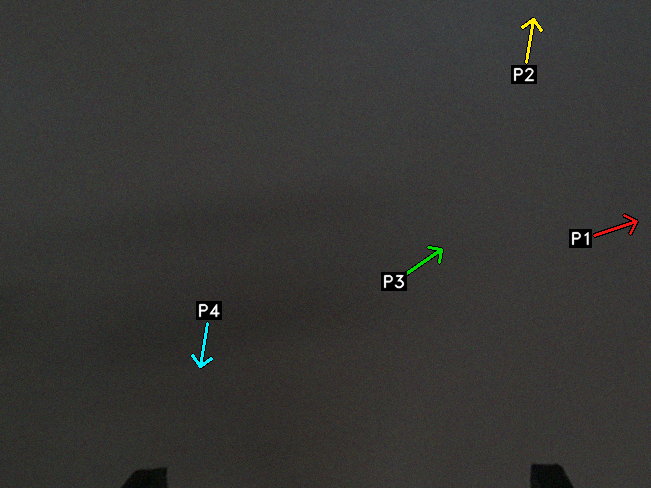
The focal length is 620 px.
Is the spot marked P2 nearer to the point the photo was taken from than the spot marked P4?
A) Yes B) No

A)

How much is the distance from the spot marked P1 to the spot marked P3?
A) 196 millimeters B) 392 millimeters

A)

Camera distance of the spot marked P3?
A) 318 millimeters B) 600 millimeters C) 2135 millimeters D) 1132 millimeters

B)

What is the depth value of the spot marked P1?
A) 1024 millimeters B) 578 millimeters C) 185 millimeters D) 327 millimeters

B)

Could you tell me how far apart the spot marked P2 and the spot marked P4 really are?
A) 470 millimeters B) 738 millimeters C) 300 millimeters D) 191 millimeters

A)

